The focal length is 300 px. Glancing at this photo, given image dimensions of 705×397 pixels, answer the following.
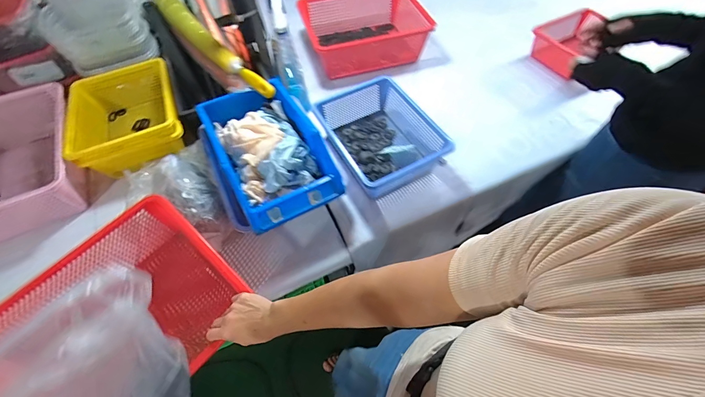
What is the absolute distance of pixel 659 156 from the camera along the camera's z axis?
663 mm

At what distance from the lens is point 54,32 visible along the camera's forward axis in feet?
2.578

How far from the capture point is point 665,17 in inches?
24.57

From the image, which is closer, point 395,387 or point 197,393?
point 395,387

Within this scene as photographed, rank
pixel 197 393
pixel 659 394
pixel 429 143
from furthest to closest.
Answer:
pixel 197 393 > pixel 429 143 > pixel 659 394

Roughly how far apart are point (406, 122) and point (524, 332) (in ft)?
2.304

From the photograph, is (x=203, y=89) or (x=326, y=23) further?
(x=326, y=23)

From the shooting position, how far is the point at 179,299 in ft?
2.008

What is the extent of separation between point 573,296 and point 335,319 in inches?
11.64

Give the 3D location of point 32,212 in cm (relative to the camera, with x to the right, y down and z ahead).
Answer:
(-72.8, 3.2, 68.5)

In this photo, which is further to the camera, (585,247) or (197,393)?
(197,393)

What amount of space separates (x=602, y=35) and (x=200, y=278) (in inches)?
39.67

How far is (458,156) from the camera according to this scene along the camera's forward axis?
2.642 feet

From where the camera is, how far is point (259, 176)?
0.646 metres

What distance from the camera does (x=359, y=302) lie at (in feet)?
1.241

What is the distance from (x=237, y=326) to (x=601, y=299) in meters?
0.445

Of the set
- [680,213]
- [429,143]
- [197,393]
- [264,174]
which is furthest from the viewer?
[197,393]

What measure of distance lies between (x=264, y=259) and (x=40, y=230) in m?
0.563

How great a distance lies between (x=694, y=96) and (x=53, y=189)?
1.310m

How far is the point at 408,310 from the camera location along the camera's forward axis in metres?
0.343

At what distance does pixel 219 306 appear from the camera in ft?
2.070

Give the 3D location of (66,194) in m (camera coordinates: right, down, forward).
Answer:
(-0.652, -0.009, 0.686)

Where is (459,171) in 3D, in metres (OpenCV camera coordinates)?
(0.283, -0.070, 0.792)
